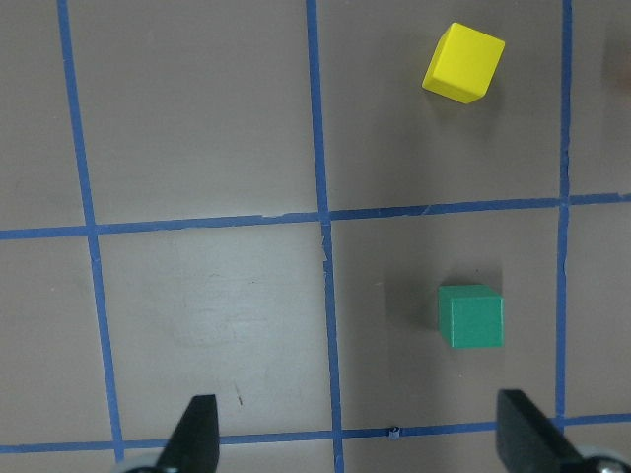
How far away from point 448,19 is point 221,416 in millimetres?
467

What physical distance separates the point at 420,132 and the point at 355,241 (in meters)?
0.126

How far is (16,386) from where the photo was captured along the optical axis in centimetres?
49.3

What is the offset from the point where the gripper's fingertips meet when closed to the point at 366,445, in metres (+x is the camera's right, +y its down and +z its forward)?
(0.040, 0.169, 0.338)

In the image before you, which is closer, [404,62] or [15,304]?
[404,62]

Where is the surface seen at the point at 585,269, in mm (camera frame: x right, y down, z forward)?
(275, 32, 470)

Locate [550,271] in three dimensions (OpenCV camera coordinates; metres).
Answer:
(0.239, 0.034, 0.470)

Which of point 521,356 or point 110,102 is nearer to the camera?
point 110,102

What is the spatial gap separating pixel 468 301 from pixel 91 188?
0.387 metres

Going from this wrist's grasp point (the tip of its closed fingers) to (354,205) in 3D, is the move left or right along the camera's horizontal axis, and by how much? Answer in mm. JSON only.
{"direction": "right", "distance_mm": 24}

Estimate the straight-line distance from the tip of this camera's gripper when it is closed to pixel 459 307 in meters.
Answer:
0.290

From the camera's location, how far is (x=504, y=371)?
1.593 feet

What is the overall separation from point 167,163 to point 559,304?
42.7 cm

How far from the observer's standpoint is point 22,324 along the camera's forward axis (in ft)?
1.585

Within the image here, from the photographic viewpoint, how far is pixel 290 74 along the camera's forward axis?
1.461ft

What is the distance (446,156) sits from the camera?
17.92 inches

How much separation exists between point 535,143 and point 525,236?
94 mm

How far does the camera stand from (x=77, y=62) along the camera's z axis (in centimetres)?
44.5

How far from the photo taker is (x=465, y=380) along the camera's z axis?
1.599 feet

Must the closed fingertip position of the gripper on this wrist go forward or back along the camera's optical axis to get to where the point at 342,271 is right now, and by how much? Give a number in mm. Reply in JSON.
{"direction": "forward", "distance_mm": 312}

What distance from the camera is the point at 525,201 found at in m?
0.460

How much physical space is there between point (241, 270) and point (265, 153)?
12.3cm

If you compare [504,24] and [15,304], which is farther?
[15,304]

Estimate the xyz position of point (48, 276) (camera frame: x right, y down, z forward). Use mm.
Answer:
(-280, 40, 475)

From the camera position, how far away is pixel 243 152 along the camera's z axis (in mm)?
456
